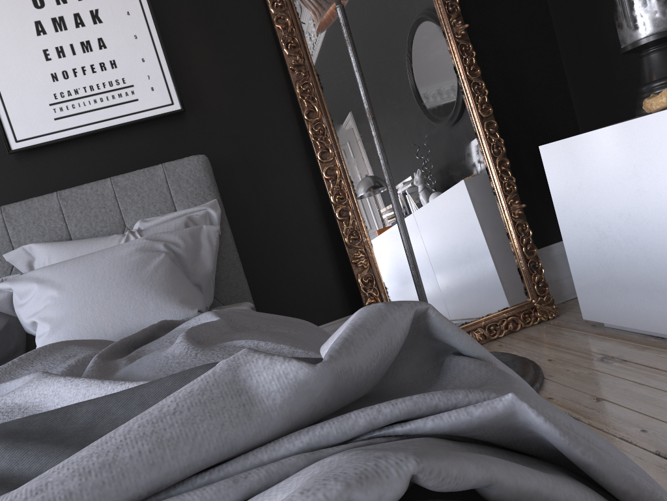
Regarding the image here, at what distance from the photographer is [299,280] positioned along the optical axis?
2.93 meters

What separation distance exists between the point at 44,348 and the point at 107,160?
1.30m

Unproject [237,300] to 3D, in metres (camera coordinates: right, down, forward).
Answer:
(-0.45, 0.18, 2.69)

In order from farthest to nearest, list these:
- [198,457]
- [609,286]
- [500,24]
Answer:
[500,24] > [609,286] > [198,457]

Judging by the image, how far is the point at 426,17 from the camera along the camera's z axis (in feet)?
9.80

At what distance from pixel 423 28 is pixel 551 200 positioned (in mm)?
1191

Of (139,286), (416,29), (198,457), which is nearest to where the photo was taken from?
(198,457)

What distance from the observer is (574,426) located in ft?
2.02

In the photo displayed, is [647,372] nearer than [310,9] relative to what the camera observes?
Yes

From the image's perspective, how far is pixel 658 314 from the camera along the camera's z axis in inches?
89.1

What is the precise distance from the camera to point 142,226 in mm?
2522

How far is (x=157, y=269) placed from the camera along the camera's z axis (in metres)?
2.09

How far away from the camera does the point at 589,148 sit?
2337 millimetres

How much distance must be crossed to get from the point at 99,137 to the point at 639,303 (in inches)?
96.9

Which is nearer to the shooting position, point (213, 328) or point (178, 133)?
point (213, 328)

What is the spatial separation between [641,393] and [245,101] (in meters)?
2.11

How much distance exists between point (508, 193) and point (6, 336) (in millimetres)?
2433

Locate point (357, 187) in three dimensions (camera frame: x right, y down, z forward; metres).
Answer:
(0.12, -0.37, 2.85)

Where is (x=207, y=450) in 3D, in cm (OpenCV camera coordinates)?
(-12, 17, 53)

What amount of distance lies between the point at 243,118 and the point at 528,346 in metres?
1.76

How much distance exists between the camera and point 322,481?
0.37m

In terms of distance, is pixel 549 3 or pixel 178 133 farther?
pixel 549 3

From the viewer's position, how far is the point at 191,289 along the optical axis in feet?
7.05
